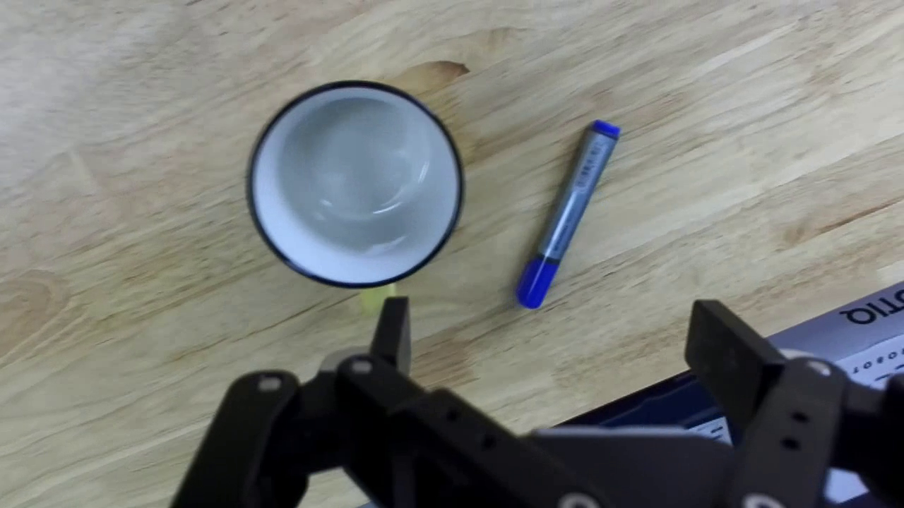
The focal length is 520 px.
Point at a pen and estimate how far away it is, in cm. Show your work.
Location: (571, 205)
Edge pixels: (522, 305), (607, 123)
Size in pixels = sqrt((607 - 522)^2 + (305 - 123)^2) = 201 px
Physical size ≈ 12.8 cm
Distance from the camera = focal length * physical size / size in pixels = 520 * 12.8 / 201 = 33.1 cm
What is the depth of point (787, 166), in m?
0.353
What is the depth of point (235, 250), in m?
0.327
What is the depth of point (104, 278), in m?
0.324
